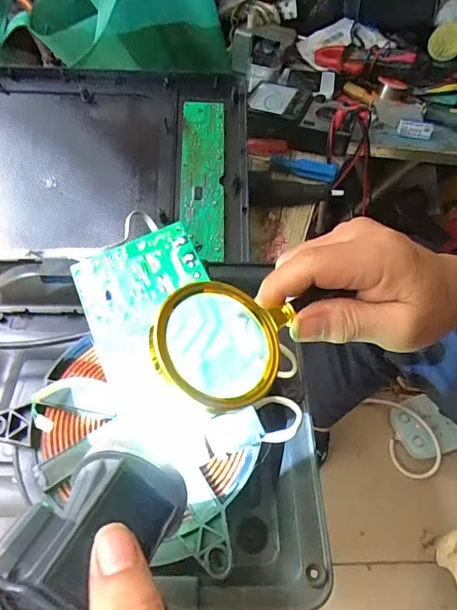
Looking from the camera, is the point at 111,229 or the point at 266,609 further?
the point at 111,229

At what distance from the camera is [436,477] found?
0.809m

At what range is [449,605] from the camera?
693 mm

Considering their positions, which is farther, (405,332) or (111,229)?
(111,229)

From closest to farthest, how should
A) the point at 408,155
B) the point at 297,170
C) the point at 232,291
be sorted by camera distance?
the point at 232,291, the point at 297,170, the point at 408,155

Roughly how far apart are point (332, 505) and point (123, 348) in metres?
0.630

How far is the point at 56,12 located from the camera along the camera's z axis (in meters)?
0.638

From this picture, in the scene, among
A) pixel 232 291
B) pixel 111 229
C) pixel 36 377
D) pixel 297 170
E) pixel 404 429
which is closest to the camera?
pixel 232 291

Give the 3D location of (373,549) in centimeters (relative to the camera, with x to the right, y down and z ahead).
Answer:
(24.7, 41.6, 73.7)

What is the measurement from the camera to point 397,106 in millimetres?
747

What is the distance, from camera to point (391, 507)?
787 mm

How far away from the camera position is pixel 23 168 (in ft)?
1.588

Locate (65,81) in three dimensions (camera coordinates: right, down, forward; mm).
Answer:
(-192, -263, 510)

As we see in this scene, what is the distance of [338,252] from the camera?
0.240 metres

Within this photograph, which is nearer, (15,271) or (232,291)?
(232,291)

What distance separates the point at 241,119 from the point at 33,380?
35.9 centimetres

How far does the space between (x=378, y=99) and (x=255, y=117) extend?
0.279 m

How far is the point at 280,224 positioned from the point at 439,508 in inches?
24.81

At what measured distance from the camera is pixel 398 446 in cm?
83.8

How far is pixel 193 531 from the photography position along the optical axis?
0.265 metres

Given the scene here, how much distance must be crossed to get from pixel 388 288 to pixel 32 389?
0.316 m

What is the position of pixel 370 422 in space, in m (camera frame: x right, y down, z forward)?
(0.287, 0.236, 0.870)

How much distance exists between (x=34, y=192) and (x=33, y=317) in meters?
0.156
